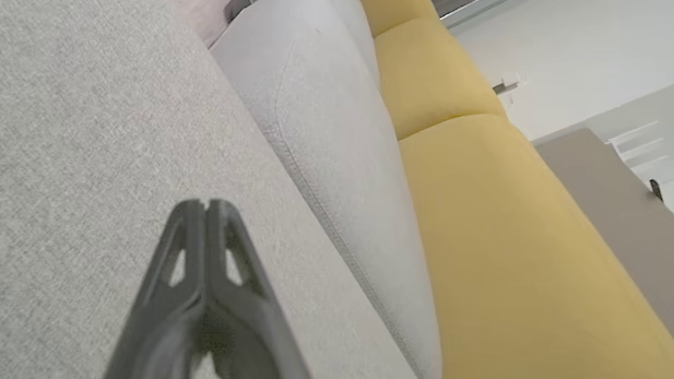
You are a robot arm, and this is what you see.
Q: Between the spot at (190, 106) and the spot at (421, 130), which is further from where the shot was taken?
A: the spot at (421, 130)
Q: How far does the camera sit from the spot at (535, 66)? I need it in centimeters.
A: about 251.6 centimeters
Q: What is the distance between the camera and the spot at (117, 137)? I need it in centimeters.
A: about 22.3 centimeters
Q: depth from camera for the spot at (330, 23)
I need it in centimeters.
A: about 128.9 centimeters
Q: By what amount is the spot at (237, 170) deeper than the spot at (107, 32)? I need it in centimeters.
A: about 8.2 centimeters
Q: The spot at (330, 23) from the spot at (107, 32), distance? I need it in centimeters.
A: about 108.9 centimeters
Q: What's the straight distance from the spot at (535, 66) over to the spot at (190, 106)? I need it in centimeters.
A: about 243.6 centimeters
